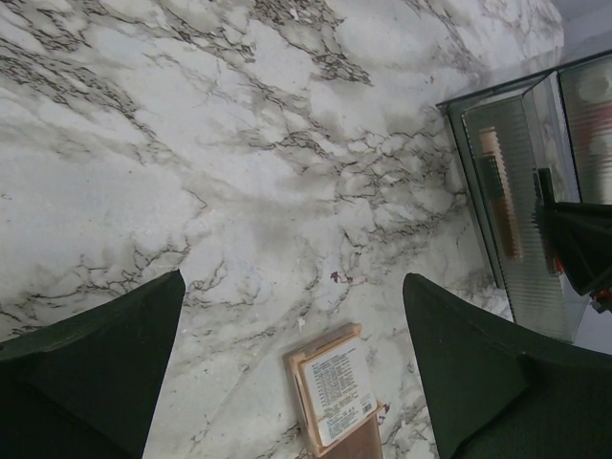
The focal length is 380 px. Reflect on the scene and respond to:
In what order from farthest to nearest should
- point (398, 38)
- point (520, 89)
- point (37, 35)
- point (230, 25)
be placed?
point (398, 38) → point (520, 89) → point (230, 25) → point (37, 35)

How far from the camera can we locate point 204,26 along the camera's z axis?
224 millimetres

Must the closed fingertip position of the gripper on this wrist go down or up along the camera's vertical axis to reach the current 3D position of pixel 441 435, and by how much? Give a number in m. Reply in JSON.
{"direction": "down", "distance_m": 0.040}

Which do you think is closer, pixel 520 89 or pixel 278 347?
pixel 278 347

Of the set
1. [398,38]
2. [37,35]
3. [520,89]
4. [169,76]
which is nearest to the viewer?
[37,35]

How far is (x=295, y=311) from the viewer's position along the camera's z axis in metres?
0.266

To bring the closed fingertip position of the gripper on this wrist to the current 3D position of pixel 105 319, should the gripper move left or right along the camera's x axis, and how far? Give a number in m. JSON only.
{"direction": "left", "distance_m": 0.045}

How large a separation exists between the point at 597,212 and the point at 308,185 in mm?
224

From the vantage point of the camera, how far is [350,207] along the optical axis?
1.001 ft

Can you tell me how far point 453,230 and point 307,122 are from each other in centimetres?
22.6

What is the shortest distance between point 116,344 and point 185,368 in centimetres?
12.6

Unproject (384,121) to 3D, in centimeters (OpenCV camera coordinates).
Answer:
(6.8, -10.1, 33.7)

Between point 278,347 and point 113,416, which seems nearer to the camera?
point 113,416

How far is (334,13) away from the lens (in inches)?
11.73

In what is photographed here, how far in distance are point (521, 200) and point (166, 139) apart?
28.5 centimetres

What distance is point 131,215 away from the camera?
7.69 inches

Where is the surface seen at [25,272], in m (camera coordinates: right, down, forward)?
(-0.127, 0.017, 0.165)

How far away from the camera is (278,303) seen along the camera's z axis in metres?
0.256

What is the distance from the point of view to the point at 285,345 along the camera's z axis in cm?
25.9

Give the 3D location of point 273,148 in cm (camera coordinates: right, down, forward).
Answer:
(-2.5, -5.8, 25.6)

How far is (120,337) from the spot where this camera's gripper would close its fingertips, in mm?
67

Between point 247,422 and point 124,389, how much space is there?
6.19 inches

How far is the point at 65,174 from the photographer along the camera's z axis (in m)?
0.176

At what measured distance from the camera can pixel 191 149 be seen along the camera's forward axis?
218mm

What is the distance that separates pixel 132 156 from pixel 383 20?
0.266 m

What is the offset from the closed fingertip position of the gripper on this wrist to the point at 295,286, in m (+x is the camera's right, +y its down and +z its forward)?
(-0.003, 0.018, 0.118)
